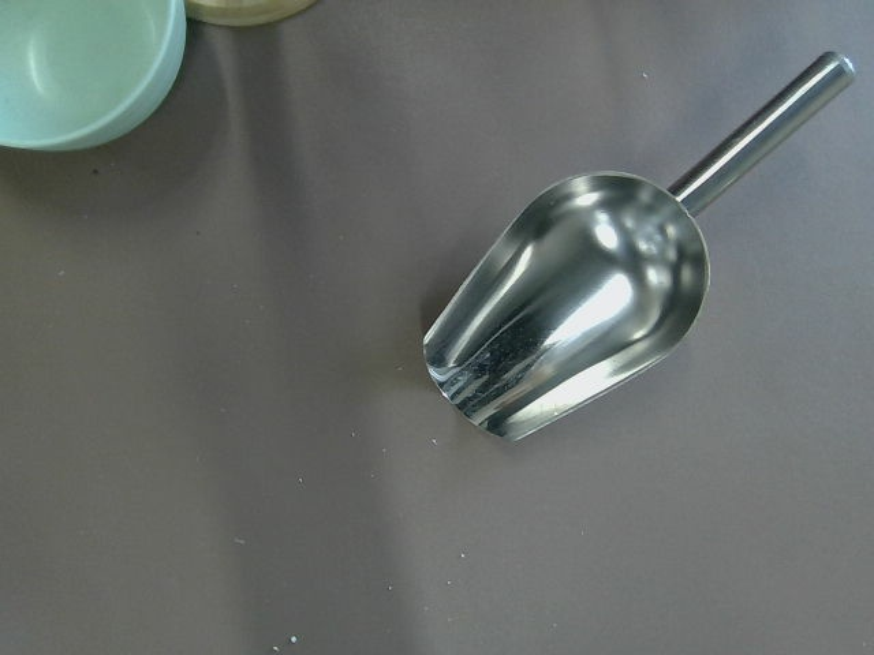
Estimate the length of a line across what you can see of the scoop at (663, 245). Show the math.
True span ≈ 7.6 cm
Edge pixels: (587, 175), (708, 286)
Span in the image = √((708 − 587)² + (286 − 175)²) = 164 px
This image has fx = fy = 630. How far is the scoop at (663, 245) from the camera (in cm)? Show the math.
Distance from the camera = focal length × true span / span in the image = 630 × 7.6 / 164 = 29.2 cm
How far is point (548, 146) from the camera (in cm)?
33.4
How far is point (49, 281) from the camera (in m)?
0.342
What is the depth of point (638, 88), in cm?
33.2
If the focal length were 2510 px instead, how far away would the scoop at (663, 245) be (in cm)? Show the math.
Distance from the camera = focal length × true span / span in the image = 2510 × 7.6 / 164 = 116.3 cm
